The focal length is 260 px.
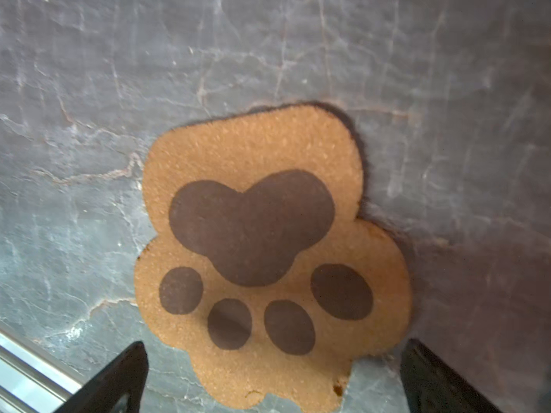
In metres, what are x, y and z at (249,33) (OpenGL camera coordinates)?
(-0.010, 0.061, -0.098)

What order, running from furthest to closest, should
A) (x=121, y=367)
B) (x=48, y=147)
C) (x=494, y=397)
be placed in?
(x=48, y=147)
(x=494, y=397)
(x=121, y=367)

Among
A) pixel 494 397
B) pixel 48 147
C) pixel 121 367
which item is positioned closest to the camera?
pixel 121 367

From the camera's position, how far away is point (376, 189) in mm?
99

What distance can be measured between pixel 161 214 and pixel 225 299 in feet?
0.147

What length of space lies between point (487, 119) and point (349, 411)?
0.121 metres

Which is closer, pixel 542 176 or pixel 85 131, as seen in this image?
pixel 542 176

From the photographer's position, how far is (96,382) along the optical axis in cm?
7.2

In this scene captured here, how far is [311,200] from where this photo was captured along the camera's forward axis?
3.89 inches

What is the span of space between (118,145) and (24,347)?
138mm

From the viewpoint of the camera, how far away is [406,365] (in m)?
0.091

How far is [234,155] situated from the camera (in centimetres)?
10.2

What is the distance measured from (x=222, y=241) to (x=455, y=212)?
0.290ft

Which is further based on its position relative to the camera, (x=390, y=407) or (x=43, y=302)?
(x=43, y=302)

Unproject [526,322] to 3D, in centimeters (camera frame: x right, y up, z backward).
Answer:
(9.0, -3.9, -9.5)

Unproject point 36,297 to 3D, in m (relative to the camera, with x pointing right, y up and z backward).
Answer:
(-0.136, -0.048, -0.145)

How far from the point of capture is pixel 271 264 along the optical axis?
0.352ft

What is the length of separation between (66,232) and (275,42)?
0.133 m

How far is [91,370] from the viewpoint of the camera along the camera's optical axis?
0.146 metres

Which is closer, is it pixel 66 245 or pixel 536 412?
pixel 536 412

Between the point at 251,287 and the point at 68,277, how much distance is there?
104mm

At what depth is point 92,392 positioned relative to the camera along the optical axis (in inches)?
2.73

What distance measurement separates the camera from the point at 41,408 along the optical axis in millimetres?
158
